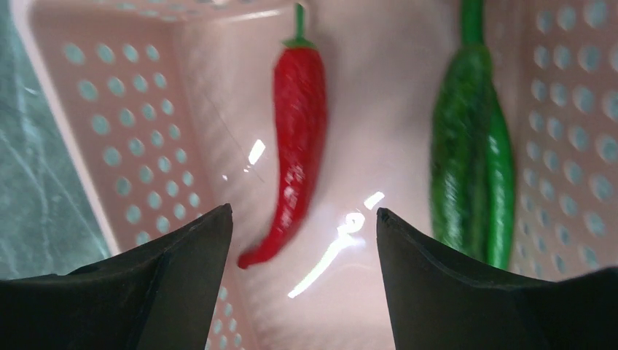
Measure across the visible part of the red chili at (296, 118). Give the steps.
Actual size ≈ 13.5 cm
Endpoints: (270, 258), (311, 42)
Size in pixels = √((311 - 270)² + (258 - 42)²) = 220 px
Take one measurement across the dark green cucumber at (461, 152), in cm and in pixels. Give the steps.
Actual size ≈ 2.6 cm
Endpoints: (430, 151), (486, 153)
Size in pixels = √((486 - 430)² + (153 - 151)²) = 56 px
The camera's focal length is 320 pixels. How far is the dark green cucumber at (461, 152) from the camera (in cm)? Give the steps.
Distance from the camera = focal length × actual size / size in pixels = 320 × 2.6 / 56 = 14.9 cm
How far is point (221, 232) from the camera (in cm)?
13.4
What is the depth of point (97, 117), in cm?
14.0
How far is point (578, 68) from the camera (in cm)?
11.5
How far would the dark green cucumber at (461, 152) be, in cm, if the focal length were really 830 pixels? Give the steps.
Distance from the camera = focal length × actual size / size in pixels = 830 × 2.6 / 56 = 38.5 cm
